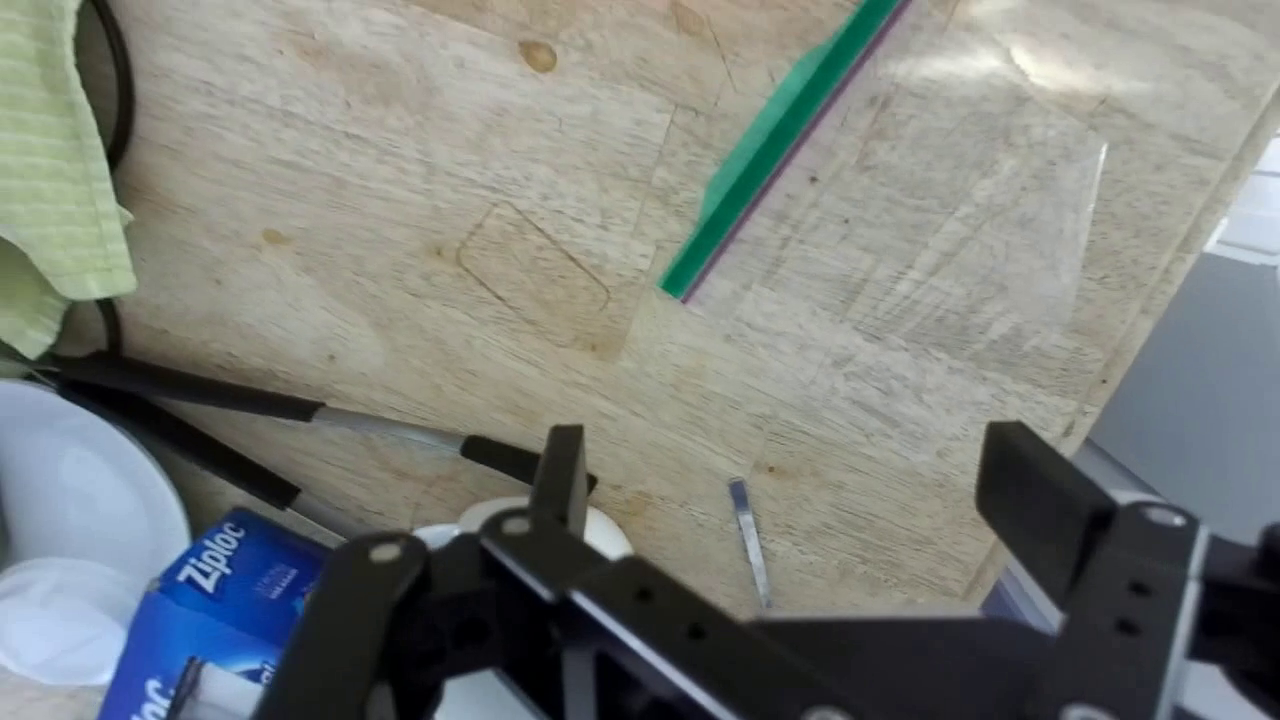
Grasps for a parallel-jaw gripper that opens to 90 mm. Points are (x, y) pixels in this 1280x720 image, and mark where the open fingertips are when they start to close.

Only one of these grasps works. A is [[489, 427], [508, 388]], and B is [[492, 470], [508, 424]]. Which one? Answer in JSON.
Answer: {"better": "B", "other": "misses"}

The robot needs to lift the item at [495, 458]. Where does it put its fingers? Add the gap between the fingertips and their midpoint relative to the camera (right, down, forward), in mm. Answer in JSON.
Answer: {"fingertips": [[443, 424], [554, 473]], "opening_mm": 64, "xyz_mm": [-76, 44, 389]}

